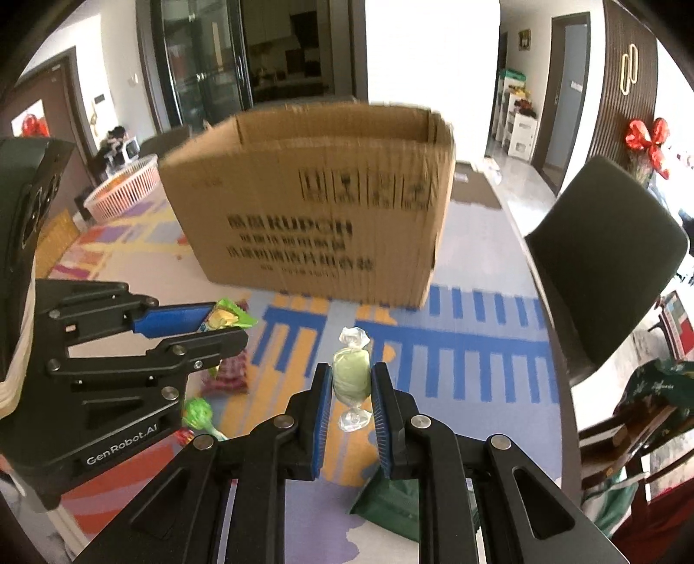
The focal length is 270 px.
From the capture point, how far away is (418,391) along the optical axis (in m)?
0.193

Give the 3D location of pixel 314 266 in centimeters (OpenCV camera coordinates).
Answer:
(-3.0, -2.7, 21.9)

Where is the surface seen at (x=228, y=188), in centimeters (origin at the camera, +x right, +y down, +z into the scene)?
(-8.9, -8.1, 16.8)

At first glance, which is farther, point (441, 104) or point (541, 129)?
point (541, 129)

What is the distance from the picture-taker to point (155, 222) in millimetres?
395

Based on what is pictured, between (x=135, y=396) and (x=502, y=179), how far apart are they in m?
2.805

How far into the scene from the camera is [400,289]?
22.1 centimetres

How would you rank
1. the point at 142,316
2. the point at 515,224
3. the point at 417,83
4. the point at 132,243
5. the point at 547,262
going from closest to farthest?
the point at 142,316, the point at 515,224, the point at 132,243, the point at 547,262, the point at 417,83

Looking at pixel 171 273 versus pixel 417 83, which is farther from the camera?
pixel 417 83

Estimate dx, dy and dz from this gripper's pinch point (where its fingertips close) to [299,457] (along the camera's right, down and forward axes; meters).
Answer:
(-0.016, 0.009, -0.063)

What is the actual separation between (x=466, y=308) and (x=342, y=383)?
0.173 m

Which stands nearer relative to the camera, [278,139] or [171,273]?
[278,139]

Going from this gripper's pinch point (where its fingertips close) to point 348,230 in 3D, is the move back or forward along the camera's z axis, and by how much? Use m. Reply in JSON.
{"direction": "forward", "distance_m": 0.053}

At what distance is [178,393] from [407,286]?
0.593 ft

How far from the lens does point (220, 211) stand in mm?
188

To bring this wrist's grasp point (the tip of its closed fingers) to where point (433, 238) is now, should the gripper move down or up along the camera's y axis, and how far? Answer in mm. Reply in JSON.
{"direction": "up", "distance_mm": 77}

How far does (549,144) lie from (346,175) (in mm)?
3630

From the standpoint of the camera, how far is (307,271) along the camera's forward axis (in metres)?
0.226

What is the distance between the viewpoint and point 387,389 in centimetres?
9.6

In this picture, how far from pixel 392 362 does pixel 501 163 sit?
3.184 metres

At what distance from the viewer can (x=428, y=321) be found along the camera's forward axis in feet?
0.768

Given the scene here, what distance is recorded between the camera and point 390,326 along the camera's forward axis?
23.3 centimetres

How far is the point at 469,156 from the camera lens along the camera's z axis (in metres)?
1.141

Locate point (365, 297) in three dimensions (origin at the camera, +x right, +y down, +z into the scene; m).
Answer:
(0.013, -0.001, 0.239)

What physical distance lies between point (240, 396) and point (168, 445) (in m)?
0.084

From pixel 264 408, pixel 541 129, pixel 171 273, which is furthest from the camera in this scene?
pixel 541 129

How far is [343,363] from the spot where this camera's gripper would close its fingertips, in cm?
1.5
